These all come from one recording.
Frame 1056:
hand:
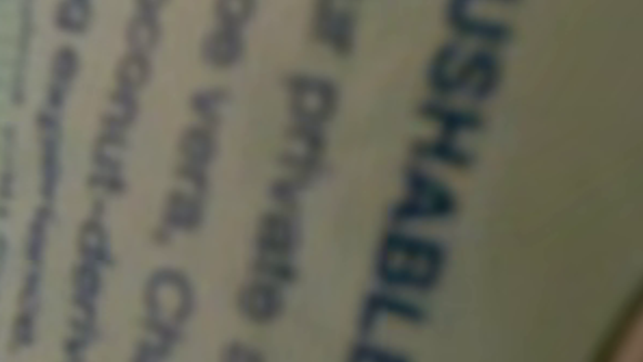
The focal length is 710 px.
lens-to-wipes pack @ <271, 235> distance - 60 mm
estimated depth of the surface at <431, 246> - 59 mm
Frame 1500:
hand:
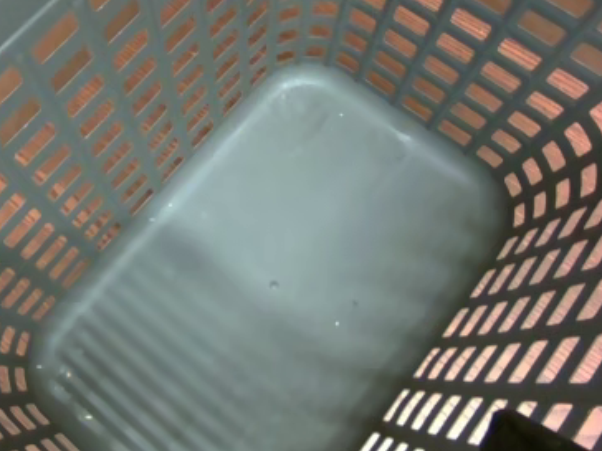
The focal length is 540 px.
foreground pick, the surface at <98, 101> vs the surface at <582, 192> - the surface at <98, 101>
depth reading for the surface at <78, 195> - 316 mm
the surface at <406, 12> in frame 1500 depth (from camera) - 380 mm
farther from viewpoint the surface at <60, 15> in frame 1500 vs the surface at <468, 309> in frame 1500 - the surface at <468, 309> in frame 1500
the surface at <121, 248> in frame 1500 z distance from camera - 401 mm
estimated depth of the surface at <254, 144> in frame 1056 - 60 mm
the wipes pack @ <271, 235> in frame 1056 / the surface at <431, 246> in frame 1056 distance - 13 mm
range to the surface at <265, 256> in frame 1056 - 60 mm
